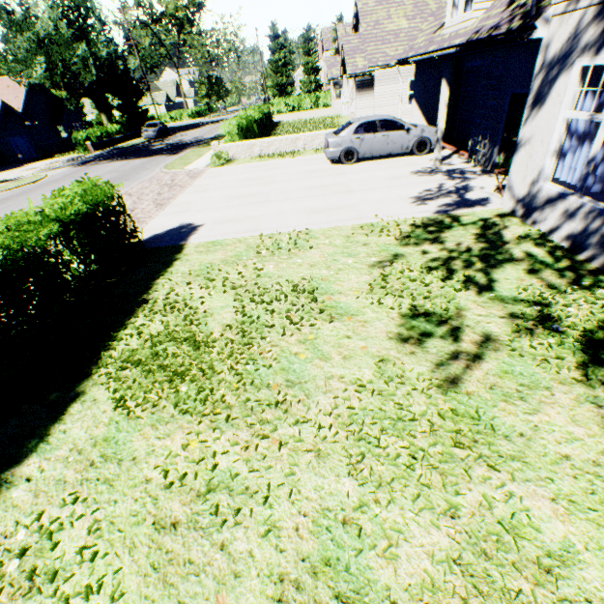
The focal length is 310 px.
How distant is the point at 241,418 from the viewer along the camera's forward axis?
3.59 metres

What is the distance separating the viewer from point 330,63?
3666 centimetres

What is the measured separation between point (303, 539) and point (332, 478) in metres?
0.54

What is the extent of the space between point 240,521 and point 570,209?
710 cm

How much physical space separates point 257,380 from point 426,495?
224 cm

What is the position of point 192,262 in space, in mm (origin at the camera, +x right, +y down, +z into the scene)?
(-2555, -928, 7232)

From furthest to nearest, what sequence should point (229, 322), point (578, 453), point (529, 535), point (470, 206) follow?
point (470, 206), point (229, 322), point (578, 453), point (529, 535)

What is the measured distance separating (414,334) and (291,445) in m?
2.29

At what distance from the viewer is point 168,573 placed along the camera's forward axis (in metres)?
2.49

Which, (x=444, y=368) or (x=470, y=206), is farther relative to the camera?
(x=470, y=206)

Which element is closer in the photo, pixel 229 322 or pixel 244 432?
pixel 244 432

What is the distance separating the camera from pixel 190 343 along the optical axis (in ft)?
15.6

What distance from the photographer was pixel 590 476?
8.80 ft

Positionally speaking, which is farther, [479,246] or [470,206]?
[470,206]

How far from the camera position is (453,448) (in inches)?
119

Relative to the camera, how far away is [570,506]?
99.5 inches

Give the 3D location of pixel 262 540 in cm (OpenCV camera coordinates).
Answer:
(-33, 200, 260)

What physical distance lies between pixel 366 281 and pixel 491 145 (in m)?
8.06

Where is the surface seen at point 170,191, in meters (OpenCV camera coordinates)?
(-5.61, -4.70, 13.18)

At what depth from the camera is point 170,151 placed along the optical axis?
24.8m

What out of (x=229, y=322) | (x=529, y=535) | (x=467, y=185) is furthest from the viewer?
(x=467, y=185)

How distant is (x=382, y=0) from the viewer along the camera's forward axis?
20690 mm

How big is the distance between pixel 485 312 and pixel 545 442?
2.04 metres
